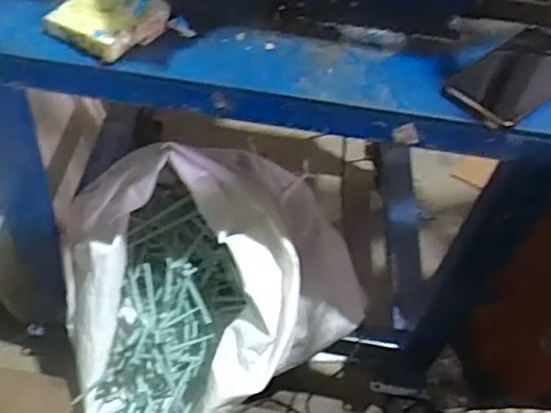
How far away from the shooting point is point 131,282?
85.4 cm

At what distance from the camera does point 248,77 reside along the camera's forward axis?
2.003ft

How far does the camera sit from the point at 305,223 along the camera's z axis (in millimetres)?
916

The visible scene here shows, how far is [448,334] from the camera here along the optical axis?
93.3 cm

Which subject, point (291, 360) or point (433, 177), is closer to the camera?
point (291, 360)

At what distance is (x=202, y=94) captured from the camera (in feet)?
2.00

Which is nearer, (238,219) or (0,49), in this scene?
(0,49)

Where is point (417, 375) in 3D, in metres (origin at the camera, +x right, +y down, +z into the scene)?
(0.230, 0.275, 1.021)

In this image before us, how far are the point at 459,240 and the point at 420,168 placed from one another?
2.716ft

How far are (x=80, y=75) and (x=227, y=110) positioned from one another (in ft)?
0.48

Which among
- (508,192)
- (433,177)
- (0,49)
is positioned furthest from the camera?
(433,177)

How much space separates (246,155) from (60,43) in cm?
38.3

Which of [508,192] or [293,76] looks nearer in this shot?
[293,76]

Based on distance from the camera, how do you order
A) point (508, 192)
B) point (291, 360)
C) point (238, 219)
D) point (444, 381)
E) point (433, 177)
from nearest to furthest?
point (508, 192), point (238, 219), point (291, 360), point (444, 381), point (433, 177)

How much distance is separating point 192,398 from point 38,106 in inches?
26.13

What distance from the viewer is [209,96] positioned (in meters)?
0.61

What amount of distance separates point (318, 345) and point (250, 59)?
0.45 m

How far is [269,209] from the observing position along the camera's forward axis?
2.626 feet

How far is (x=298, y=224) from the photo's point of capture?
90.6 centimetres

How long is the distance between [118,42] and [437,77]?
31.6 centimetres

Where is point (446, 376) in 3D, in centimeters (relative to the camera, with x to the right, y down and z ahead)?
(32.2, 32.2, 119.1)

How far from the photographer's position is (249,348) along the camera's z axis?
776mm

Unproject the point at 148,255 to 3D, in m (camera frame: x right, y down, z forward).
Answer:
(-0.183, 0.070, 0.887)
